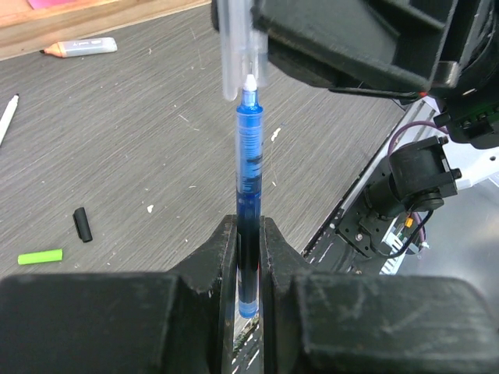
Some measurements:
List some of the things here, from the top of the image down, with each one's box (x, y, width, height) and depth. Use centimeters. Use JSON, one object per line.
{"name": "wooden tray", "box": [0, 0, 210, 60], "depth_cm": 40.3}
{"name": "white glue pen", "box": [41, 37, 76, 21], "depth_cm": 44.1}
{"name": "white marker", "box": [0, 94, 19, 51], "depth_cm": 38.6}
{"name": "black pen cap", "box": [73, 207, 20, 35], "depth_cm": 35.8}
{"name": "green marker cap", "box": [18, 249, 44, 16], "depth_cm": 33.4}

